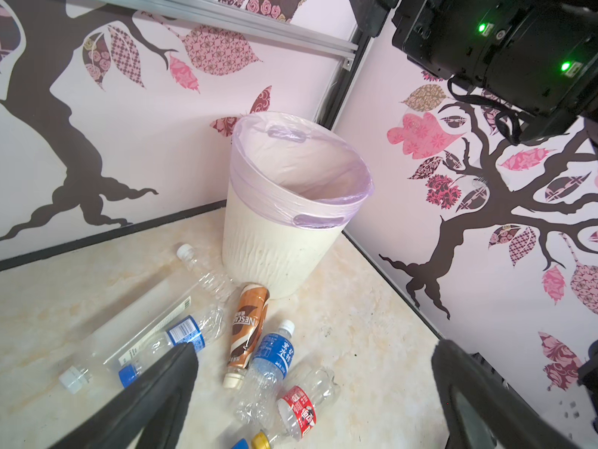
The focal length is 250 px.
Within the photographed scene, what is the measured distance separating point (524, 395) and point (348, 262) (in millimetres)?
528

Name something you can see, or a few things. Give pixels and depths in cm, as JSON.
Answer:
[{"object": "bin", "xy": [280, 248], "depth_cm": 43.9}, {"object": "blue-capped bottle", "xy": [182, 334], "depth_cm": 42.2}]

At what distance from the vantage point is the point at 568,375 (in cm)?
53.5

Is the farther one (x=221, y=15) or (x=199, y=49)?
(x=199, y=49)

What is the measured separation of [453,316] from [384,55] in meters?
0.693

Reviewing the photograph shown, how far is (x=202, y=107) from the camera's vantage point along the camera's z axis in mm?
541

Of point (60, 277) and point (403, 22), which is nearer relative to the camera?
point (403, 22)

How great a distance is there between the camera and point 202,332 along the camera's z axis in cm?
48.3

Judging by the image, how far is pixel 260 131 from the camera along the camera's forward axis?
0.508 m

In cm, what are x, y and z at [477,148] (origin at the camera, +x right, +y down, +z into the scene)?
(40.5, -16.1, 53.7)

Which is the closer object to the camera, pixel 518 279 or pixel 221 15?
pixel 221 15

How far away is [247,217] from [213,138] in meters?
0.291

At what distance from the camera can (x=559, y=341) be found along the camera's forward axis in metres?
0.528

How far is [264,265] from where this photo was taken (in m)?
0.479

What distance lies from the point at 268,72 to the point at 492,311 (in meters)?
0.779

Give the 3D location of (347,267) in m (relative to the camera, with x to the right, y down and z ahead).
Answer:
(0.140, 0.113, 0.714)

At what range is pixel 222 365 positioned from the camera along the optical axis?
1.517 feet

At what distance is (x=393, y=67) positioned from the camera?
619 millimetres
